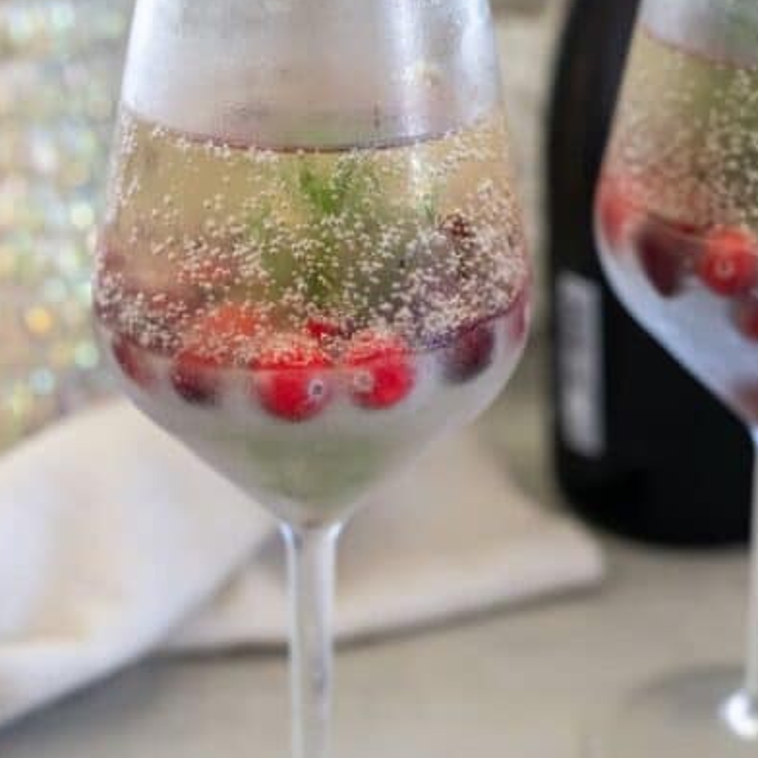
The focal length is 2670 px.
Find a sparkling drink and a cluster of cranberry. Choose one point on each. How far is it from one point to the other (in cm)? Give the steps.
Sparkling drink: pixel (312, 300), depth ≈ 52.7 cm
Cluster of cranberry: pixel (304, 358), depth ≈ 52.9 cm
Difference in the image plane ≈ 1.2 cm
Depth difference = 52.9 - 52.7 = 0.2 cm
Distance = √(difference in the image plane² + depth difference²) = √(1.2² + 0.2²) = 1.2 cm
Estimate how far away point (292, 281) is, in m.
0.53
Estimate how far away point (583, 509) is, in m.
0.78
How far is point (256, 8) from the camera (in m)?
0.52
